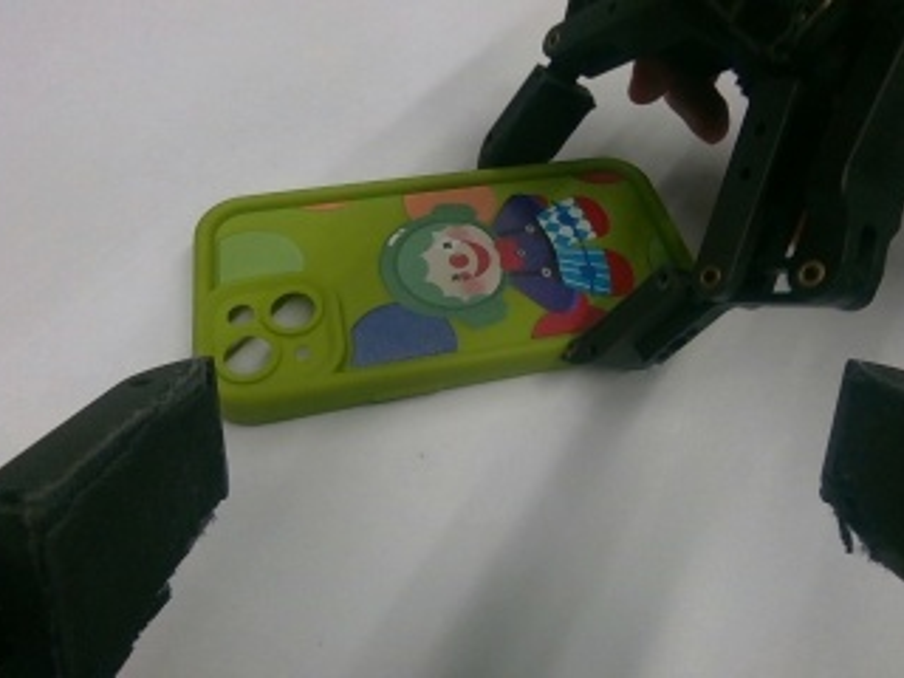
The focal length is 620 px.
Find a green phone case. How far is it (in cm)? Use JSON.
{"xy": [388, 289], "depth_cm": 18.1}
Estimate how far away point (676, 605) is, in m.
0.149
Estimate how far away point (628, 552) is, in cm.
15.5
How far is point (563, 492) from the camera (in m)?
0.162
